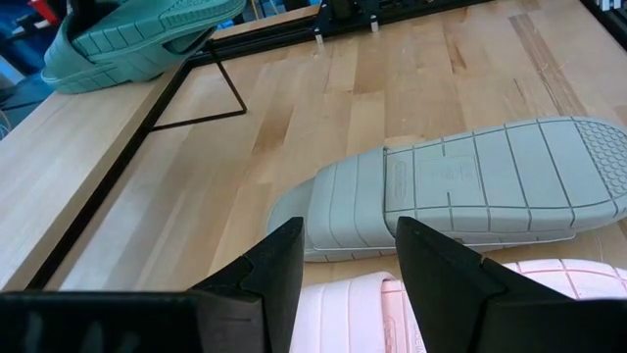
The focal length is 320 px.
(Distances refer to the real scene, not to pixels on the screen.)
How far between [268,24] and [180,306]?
81.9 cm

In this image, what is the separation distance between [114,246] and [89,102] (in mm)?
183

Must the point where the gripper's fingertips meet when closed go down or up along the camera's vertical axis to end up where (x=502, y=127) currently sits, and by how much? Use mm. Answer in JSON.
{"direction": "up", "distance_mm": 66}

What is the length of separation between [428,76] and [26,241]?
19.18 inches

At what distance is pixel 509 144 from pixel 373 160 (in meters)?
0.116

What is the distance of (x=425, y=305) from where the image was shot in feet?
0.274

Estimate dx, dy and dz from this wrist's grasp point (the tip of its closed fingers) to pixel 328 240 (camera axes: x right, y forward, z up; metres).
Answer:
(0.001, 0.172, -0.034)

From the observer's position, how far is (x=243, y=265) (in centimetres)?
7.1

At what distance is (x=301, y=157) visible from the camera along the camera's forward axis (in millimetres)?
428

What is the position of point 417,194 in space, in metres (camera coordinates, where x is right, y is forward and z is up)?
(0.085, 0.268, -0.012)

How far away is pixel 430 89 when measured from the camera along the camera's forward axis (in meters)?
0.444

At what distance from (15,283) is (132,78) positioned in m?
0.224

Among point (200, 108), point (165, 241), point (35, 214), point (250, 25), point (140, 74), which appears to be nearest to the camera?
point (35, 214)

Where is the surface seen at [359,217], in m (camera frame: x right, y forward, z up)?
(0.036, 0.270, -0.031)

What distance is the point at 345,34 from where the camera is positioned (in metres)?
0.621

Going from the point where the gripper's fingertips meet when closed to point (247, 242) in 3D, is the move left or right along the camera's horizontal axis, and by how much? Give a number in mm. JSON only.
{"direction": "left", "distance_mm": 88}

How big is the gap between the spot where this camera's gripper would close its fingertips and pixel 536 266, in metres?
0.160

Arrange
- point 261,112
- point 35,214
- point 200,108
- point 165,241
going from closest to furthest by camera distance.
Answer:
point 35,214 < point 165,241 < point 261,112 < point 200,108

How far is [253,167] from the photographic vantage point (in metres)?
0.442

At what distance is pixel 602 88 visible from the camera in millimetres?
361

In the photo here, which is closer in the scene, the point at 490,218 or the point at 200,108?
the point at 490,218

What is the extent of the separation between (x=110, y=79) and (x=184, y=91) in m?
0.305

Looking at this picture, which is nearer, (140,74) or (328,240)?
(328,240)

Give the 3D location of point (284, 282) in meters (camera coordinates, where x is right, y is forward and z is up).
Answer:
(-0.008, 0.081, -0.026)

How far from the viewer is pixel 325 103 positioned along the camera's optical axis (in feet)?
1.615

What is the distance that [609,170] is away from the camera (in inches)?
9.04

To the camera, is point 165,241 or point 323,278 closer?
point 323,278
